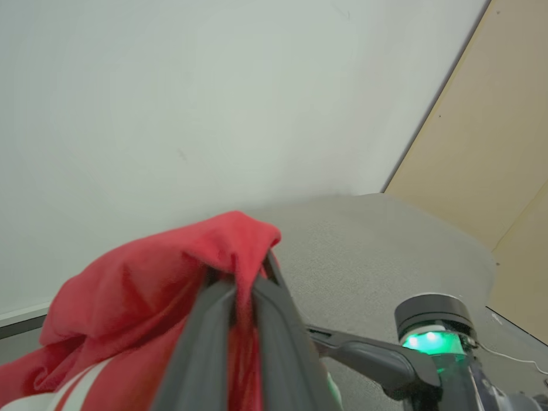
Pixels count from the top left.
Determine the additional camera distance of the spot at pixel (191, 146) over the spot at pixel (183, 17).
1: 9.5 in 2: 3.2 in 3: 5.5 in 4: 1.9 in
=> 3
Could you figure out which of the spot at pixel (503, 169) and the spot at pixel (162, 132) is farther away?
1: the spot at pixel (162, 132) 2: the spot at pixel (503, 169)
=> 2
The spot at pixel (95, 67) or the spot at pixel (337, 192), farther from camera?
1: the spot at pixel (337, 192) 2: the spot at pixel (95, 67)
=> 1
